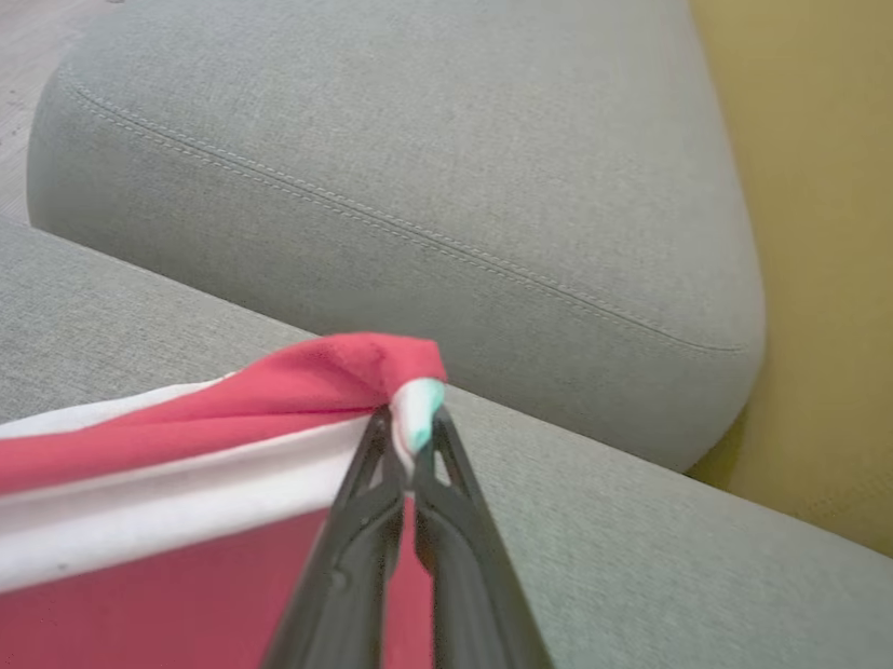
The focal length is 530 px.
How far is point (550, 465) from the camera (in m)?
0.221
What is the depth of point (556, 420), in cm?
37.9
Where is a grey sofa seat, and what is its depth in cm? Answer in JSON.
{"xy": [386, 135], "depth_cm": 34.6}
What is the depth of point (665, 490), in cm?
23.5
